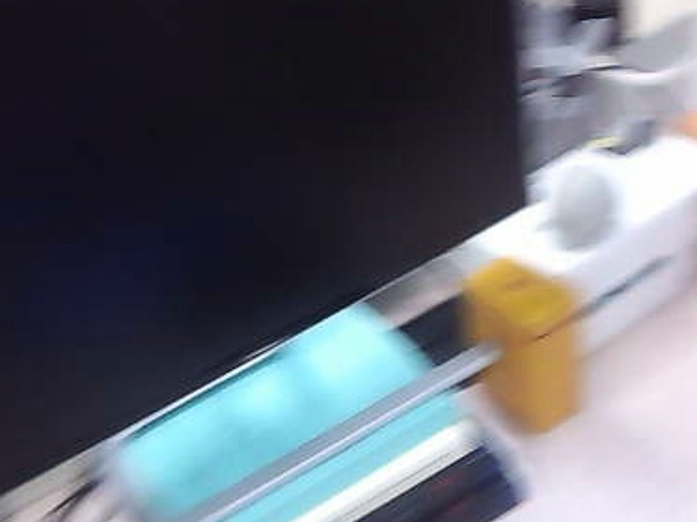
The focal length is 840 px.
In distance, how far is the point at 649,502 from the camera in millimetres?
689

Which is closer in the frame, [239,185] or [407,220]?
[239,185]

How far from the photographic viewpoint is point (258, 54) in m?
0.503

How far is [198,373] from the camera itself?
0.603 meters

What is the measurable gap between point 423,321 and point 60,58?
518mm

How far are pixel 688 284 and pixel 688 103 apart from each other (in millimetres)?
219

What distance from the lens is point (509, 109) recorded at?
0.639 m

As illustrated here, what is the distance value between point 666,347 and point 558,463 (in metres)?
0.172

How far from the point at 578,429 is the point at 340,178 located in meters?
0.338

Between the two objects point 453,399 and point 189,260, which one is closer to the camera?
point 189,260

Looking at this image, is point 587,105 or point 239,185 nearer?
point 239,185

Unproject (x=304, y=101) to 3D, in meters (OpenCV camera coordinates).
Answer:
(-0.028, -0.100, 0.537)

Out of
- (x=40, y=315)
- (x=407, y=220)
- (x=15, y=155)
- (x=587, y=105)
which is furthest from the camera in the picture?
(x=587, y=105)

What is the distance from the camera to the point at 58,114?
0.455 meters

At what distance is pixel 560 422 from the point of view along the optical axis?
2.495 ft

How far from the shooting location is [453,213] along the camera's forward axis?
0.661 metres

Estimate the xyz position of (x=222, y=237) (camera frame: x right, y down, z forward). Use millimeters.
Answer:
(-83, -16, 555)

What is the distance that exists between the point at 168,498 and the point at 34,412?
0.457 ft

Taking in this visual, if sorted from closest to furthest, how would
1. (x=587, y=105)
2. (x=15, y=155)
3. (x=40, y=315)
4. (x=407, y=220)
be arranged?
1. (x=15, y=155)
2. (x=40, y=315)
3. (x=407, y=220)
4. (x=587, y=105)

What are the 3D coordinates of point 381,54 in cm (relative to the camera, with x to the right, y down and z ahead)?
(2.0, -13.1, 55.1)

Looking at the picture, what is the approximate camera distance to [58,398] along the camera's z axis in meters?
0.547

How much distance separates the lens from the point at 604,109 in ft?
3.017

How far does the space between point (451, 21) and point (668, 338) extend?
0.415 m
